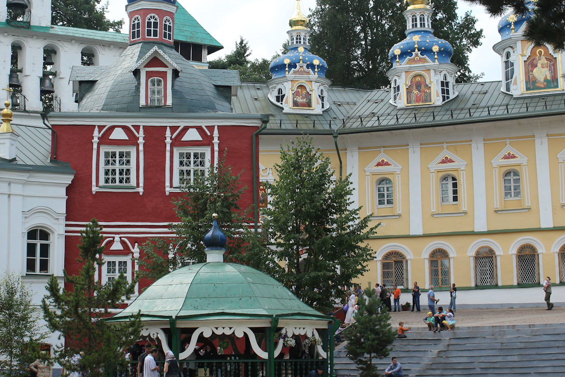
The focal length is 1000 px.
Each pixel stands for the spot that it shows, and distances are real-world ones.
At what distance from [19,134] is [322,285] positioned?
46.0 ft

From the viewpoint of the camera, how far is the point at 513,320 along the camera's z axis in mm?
32726

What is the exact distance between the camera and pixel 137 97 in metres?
35.7

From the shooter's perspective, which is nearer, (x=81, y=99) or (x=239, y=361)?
(x=239, y=361)

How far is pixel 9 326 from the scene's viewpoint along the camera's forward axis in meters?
26.0

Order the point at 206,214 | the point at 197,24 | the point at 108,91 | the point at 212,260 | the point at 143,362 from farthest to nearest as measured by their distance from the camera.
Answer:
the point at 197,24 → the point at 108,91 → the point at 206,214 → the point at 212,260 → the point at 143,362

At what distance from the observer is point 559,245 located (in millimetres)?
37941

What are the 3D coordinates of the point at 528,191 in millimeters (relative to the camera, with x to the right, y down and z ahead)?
(9460, 114, 38834)

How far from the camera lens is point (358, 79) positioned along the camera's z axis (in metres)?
55.3

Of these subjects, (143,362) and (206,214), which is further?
(206,214)

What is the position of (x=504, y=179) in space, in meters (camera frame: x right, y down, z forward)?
(8.70, -0.37, 39.47)

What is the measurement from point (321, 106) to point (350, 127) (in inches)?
94.8

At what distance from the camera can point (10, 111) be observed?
3355cm

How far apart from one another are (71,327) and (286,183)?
41.5 ft

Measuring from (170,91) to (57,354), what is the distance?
19441mm

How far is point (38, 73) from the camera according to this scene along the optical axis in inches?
1873

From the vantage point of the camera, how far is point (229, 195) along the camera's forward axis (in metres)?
31.3

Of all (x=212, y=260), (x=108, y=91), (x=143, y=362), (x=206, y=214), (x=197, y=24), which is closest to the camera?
(x=143, y=362)

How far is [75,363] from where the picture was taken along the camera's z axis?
17.8 m

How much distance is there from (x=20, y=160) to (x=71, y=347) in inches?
688

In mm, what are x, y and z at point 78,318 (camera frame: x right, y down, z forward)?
(-3379, 2144, 16471)

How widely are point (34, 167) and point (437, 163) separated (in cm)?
1632

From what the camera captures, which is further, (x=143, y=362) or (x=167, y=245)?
(x=167, y=245)
